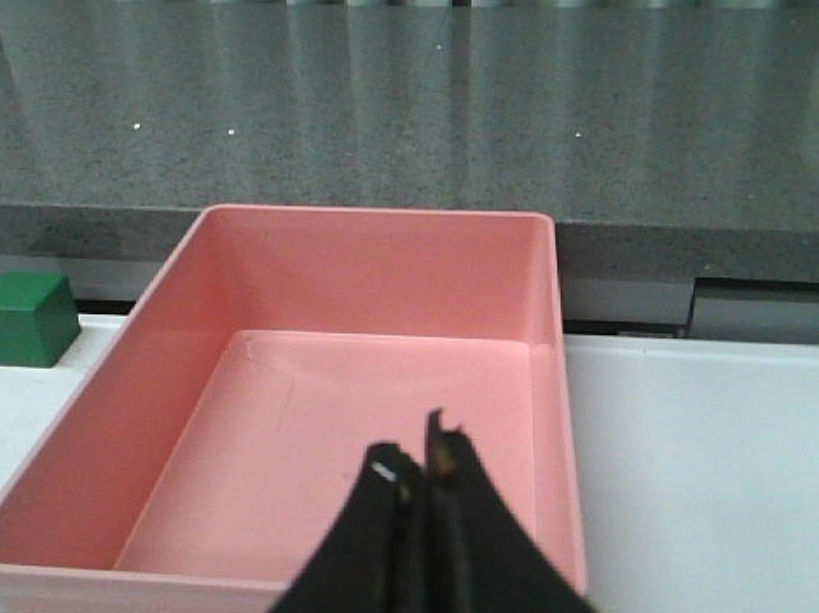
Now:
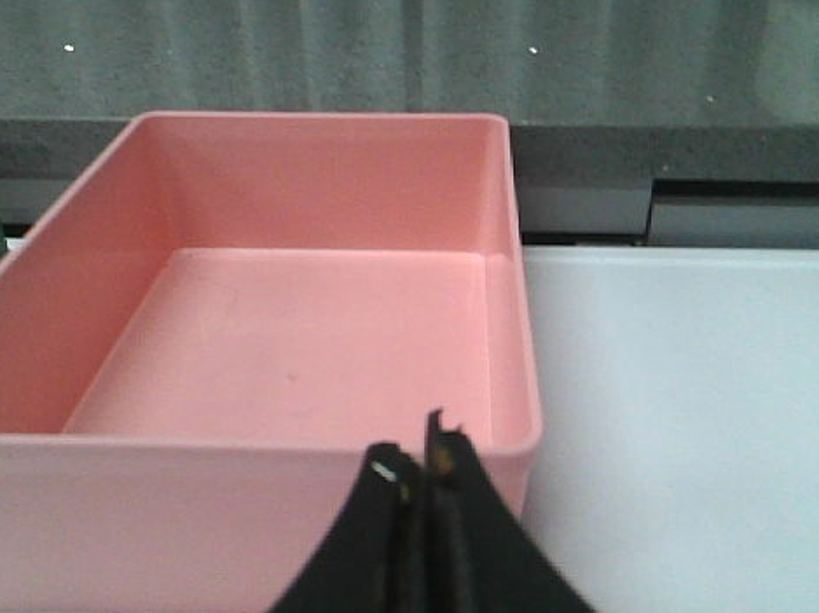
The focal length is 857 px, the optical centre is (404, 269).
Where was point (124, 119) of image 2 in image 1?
[192, 210]
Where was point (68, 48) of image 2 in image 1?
[136, 126]
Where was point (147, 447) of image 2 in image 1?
[226, 588]
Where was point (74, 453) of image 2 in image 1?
[160, 590]
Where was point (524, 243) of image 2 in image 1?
[567, 334]
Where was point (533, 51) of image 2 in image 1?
[577, 135]
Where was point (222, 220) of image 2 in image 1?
[279, 305]
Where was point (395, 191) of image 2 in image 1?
[444, 282]
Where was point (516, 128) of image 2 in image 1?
[561, 225]
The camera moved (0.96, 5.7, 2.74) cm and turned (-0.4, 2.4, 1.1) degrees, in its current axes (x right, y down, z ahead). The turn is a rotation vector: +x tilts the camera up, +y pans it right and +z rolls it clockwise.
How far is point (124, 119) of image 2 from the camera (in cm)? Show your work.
In image 1: (192, 210)
Lens distortion: small
Corrected for the turn = (192, 210) rotated by (0.4, -2.4, -1.1) degrees = (152, 208)
Parallax in y = 208 - 119 = 89 px
Pixels from centre = 208 - 269 = -61 px
Depth = (focal length · move down - pixels from centre · move ahead) / parallax = (857 · 5.7 - (-61) · 2.74) / 89 = (4884.9 - (-167.14)) / 89 = 5052.04 / 89 = 56.8 cm
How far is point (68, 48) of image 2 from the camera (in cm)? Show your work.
In image 1: (136, 126)
Lens distortion: small
Corrected for the turn = (136, 126) rotated by (0.4, -2.4, -1.1) degrees = (93, 123)
Parallax in y = 123 - 48 = 75 px
Pixels from centre = 123 - 269 = -146 px
Depth = (focal length · move down - pixels from centre · move ahead) / parallax = (857 · 5.7 - (-146) · 2.74) / 75 = (4884.9 - (-400.04)) / 75 = 5284.94 / 75 = 70.5 cm
